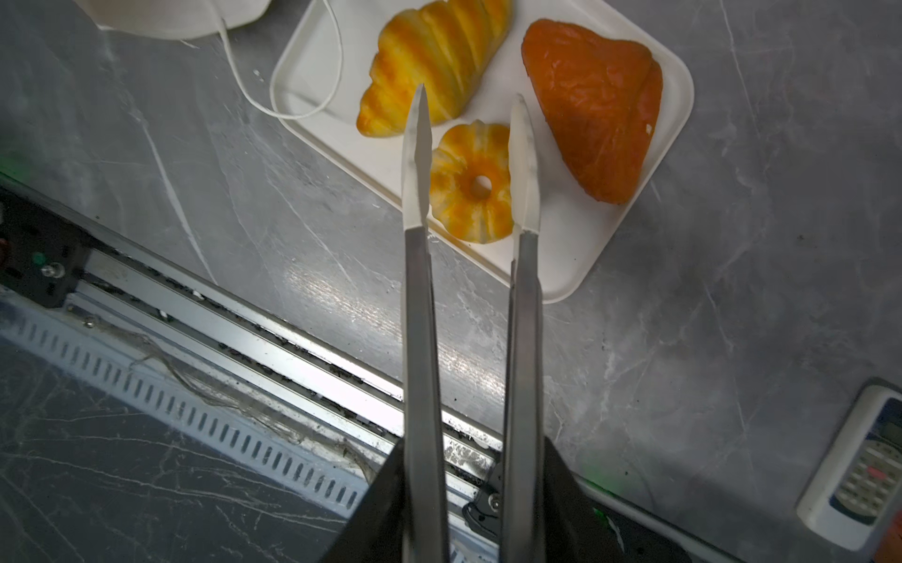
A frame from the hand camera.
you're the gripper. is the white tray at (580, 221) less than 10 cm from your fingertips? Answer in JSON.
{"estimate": false}

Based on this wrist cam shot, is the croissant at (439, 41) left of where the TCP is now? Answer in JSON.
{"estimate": true}

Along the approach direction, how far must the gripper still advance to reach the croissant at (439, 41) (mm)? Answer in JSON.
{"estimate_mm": 209}

